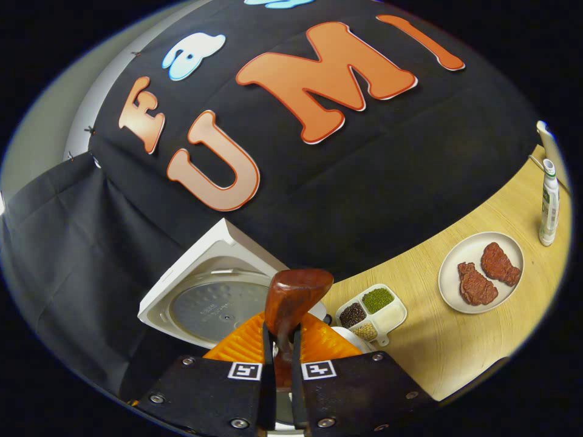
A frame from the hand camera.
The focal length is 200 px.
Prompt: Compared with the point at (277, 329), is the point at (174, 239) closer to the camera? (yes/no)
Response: No.

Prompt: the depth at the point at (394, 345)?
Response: 28.0 cm.

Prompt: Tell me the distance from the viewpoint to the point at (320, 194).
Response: 53.9 cm.

